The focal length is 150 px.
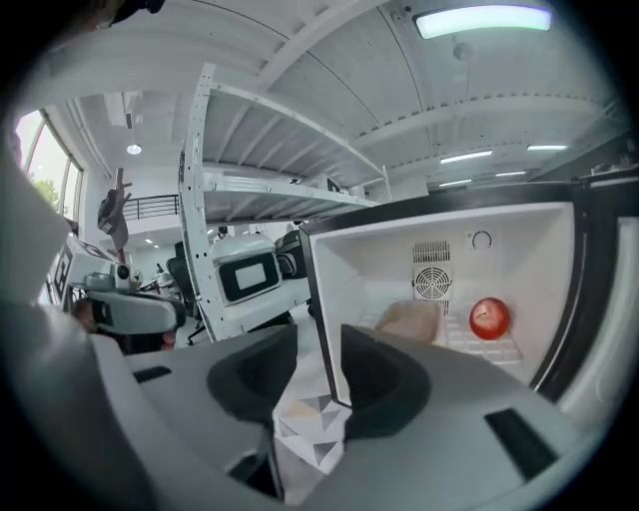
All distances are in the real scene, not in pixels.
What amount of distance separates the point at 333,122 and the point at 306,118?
1.672 metres

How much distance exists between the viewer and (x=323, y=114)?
1.603 m

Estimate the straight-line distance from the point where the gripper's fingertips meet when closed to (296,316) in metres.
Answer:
1.003

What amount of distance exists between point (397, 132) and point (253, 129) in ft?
7.870

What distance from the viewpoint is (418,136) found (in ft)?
6.904

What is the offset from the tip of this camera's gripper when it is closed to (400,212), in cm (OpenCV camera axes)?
(10.5, -10.3, 5.8)

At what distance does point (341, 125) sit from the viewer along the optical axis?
1.911 m

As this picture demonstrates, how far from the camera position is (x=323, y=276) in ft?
0.877

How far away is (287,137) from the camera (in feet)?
2.501

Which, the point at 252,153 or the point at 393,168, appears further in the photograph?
the point at 393,168

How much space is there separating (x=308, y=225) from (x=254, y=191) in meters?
0.317

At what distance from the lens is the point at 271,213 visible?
1.024m

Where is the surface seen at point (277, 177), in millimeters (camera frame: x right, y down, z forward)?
(-362, -660, 1197)

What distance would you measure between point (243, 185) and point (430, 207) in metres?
0.485

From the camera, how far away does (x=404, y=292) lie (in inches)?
14.19

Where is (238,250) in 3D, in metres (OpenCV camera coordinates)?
(-0.308, -0.013, 0.535)

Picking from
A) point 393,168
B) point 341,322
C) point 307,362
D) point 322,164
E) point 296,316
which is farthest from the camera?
point 393,168

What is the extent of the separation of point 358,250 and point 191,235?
43.1cm

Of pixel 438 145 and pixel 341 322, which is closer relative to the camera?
pixel 341 322

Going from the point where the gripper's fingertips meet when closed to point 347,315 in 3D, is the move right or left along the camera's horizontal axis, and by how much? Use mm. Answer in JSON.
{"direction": "right", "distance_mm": 73}

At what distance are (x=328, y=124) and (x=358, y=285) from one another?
229.5cm

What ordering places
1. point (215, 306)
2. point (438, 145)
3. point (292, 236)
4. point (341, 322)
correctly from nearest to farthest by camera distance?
point (341, 322)
point (215, 306)
point (292, 236)
point (438, 145)

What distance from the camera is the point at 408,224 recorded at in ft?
0.531

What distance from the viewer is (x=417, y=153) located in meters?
2.759

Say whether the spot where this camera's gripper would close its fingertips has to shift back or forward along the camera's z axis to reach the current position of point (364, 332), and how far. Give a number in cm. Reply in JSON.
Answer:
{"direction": "back", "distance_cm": 2.7}

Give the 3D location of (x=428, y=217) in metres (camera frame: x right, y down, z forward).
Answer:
(0.124, -0.041, 0.146)

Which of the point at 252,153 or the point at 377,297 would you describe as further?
the point at 252,153
